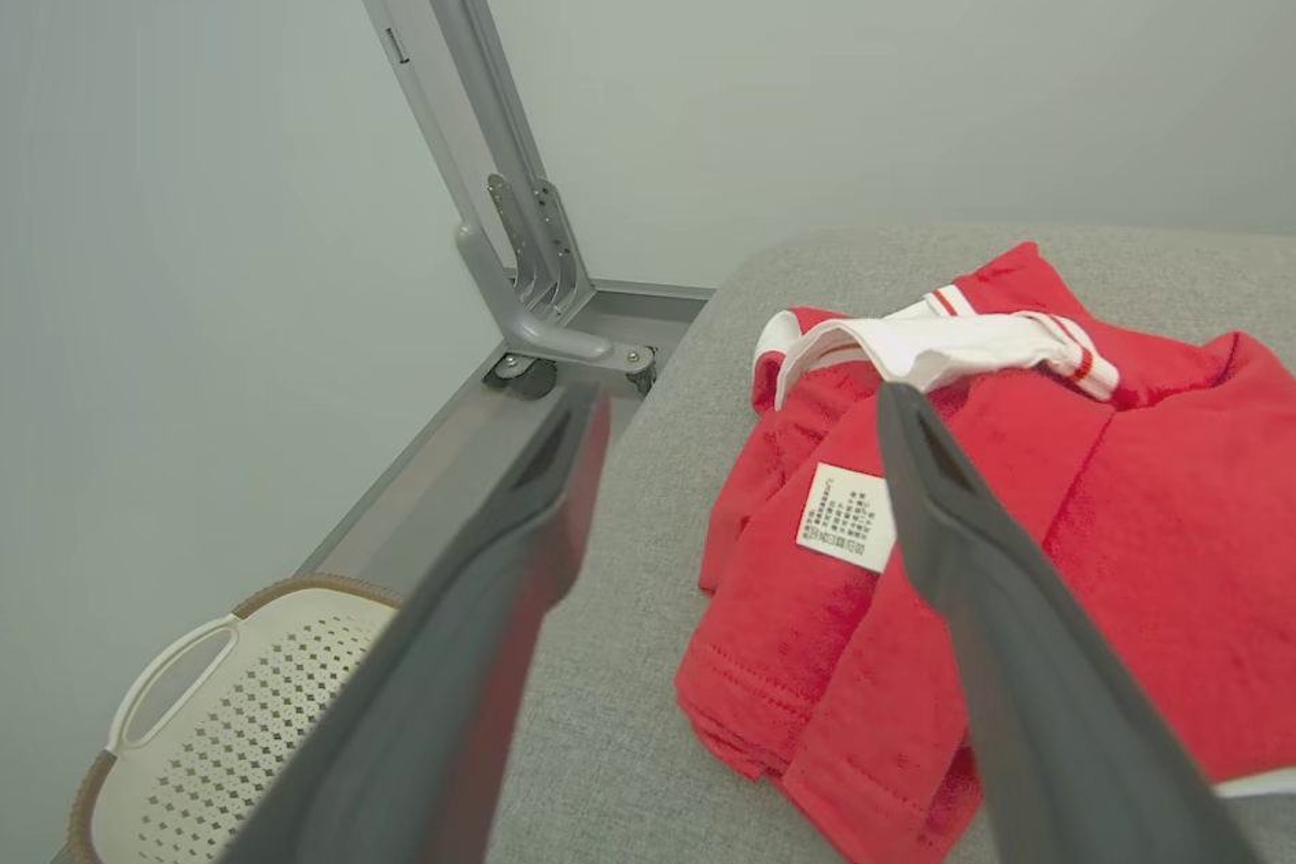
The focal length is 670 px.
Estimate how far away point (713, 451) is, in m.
0.330
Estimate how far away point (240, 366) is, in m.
0.579
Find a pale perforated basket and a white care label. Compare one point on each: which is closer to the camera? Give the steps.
Pale perforated basket: at (181, 776), depth ≈ 43.1 cm
White care label: at (847, 515), depth ≈ 19.3 cm
Comparison: 19.3 < 43.1
Answer: white care label
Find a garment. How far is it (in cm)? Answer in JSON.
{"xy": [1200, 495], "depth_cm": 17.4}
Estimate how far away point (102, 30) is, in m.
0.460
